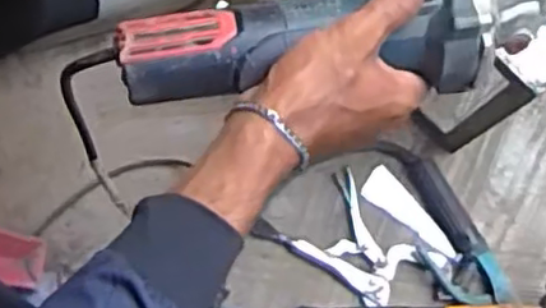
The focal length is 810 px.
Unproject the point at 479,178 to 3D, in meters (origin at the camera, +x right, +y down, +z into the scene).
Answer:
(0.259, 0.030, 1.025)

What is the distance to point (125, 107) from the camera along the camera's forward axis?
3.407 feet

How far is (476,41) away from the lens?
46.3cm

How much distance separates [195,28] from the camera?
46.5 cm

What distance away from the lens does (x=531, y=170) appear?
40.60 inches

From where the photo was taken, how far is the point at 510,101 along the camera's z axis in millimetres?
796

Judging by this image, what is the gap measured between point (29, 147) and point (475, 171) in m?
0.565

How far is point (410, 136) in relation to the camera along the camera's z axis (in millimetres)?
1034

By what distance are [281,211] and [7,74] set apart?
39.4 cm

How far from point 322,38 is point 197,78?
0.259 ft

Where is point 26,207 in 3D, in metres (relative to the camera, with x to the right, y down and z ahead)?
(-0.310, 0.067, 1.019)

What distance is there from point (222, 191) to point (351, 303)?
0.613 meters

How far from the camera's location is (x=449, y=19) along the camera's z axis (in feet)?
1.510

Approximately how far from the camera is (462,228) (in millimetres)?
996

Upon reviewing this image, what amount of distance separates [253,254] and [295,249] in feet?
0.177

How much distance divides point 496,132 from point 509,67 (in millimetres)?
314

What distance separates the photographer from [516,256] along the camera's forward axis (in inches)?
39.98

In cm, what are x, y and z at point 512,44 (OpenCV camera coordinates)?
(14.9, -6.8, 50.4)
